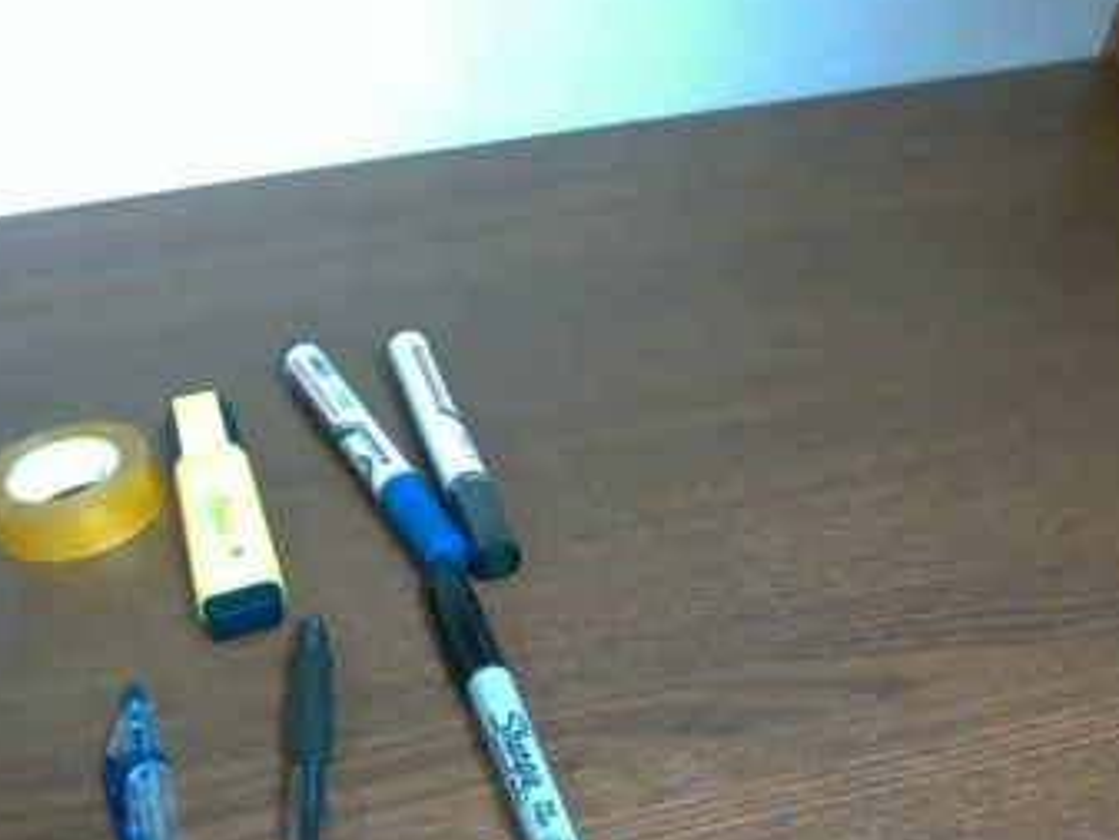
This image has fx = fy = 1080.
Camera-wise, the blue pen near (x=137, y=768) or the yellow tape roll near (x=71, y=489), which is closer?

The blue pen is nearer the lens.

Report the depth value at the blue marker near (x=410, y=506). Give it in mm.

Somewhere near 344 millimetres.

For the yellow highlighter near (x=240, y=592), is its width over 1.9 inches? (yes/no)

no

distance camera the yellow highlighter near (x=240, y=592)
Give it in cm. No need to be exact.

Around 32 centimetres.

